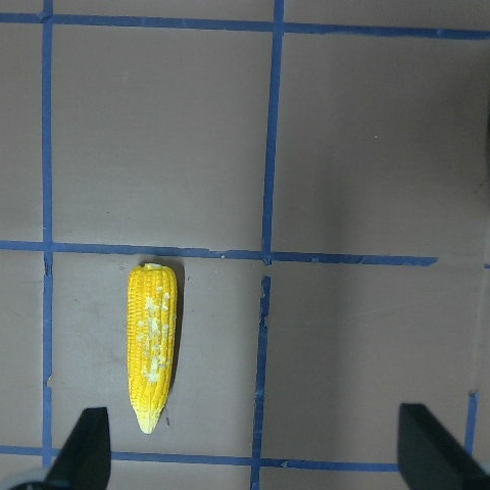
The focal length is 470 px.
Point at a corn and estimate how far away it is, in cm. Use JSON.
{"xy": [152, 341], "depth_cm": 48.1}
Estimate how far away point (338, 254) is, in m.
0.514
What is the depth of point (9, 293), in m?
0.524
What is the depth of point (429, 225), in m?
0.508
